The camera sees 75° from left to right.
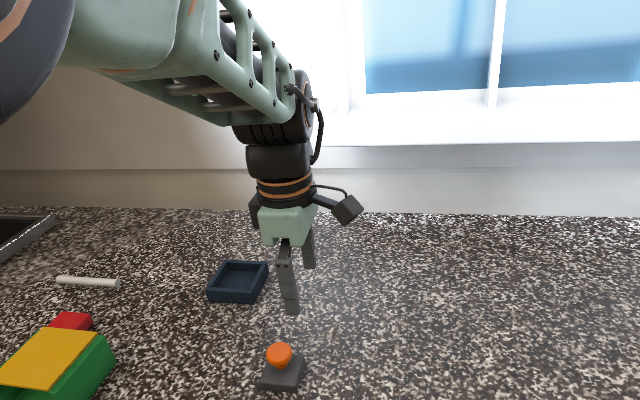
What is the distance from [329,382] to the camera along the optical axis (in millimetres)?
586

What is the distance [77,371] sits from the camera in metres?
0.580

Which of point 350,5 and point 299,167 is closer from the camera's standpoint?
point 299,167

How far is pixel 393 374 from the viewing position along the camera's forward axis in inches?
23.12

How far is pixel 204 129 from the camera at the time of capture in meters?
1.178

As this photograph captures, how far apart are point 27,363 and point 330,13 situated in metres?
0.823

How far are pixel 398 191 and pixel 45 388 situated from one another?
2.917 feet

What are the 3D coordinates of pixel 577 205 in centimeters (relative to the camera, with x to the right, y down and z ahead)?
(66.3, 1.4, 108.0)

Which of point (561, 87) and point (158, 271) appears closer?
point (158, 271)

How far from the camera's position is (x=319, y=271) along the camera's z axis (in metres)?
0.807

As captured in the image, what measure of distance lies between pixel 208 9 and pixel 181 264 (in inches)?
29.05

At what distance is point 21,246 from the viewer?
0.989m

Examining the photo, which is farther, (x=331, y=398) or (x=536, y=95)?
(x=536, y=95)

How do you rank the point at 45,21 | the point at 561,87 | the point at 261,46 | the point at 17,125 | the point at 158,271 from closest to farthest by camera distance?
1. the point at 45,21
2. the point at 261,46
3. the point at 158,271
4. the point at 561,87
5. the point at 17,125

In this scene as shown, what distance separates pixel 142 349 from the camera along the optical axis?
26.64 inches

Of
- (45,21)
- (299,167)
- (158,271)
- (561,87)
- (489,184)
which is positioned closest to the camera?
(45,21)

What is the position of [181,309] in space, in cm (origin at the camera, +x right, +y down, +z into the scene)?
(-24.8, 19.6, 75.2)

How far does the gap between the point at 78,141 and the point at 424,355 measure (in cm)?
119.7

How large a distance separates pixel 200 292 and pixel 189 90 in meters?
0.583

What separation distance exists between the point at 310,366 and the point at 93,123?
3.376 ft

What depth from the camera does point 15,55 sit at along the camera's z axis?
94 mm

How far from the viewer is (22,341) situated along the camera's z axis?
72.1 centimetres

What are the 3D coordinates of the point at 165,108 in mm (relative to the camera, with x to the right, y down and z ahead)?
(-432, -256, 1172)
